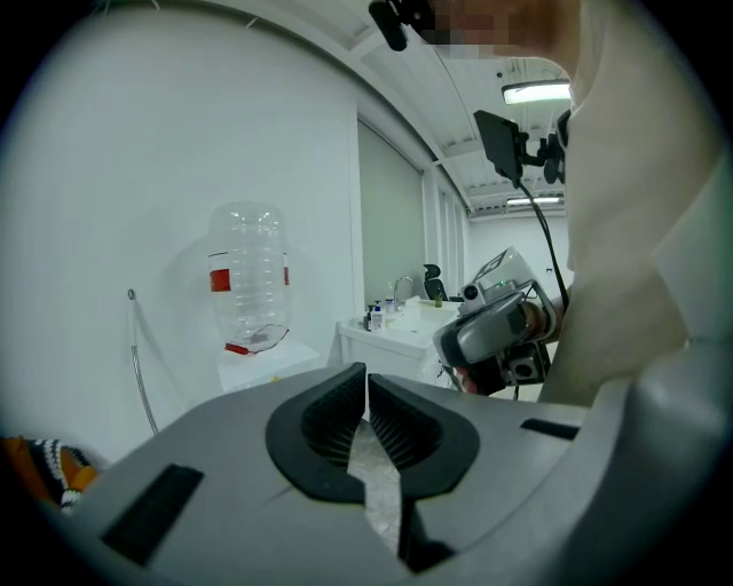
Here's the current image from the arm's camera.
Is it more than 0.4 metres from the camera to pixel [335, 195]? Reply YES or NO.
YES
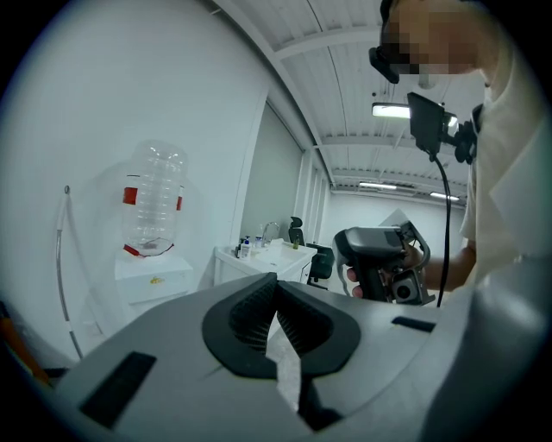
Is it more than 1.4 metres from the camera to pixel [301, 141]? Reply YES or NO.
YES
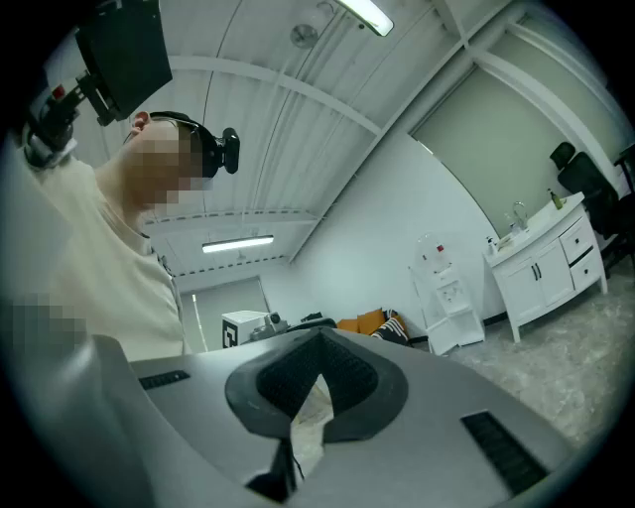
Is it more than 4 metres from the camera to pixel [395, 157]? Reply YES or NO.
NO
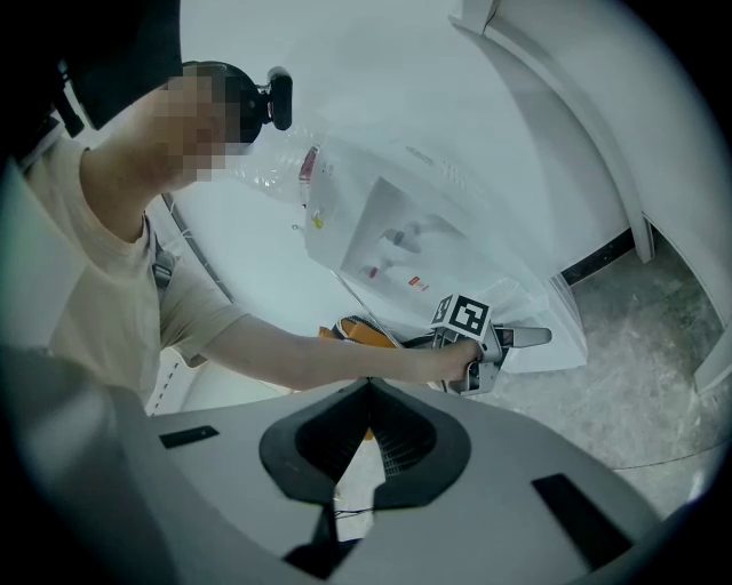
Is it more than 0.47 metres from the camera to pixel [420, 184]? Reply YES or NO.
NO
